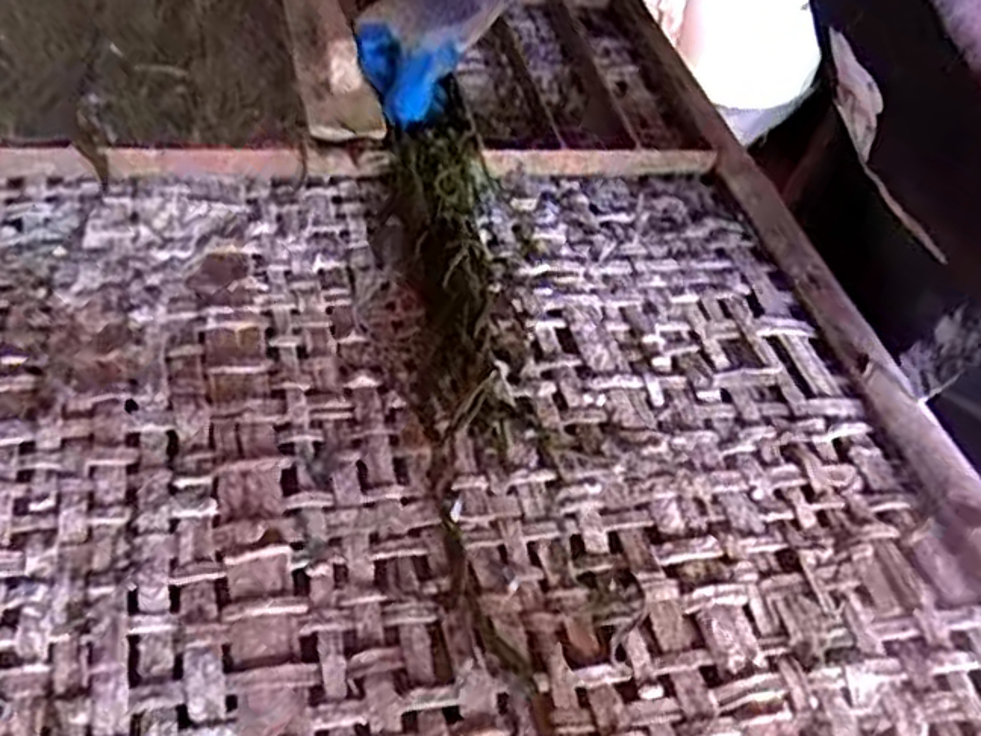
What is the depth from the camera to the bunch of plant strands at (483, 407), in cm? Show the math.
Opposite edges: (435, 123), (525, 696)
Actual size parallel to the image plane ~ 32.0 cm
Apparent size = sqrt((525 - 435)**2 + (696 - 123)**2) = 580 px
Focal length ~ 940 px
Distance from the camera = focal length * actual size / apparent size = 940 * 32.0 / 580 = 51.9 cm
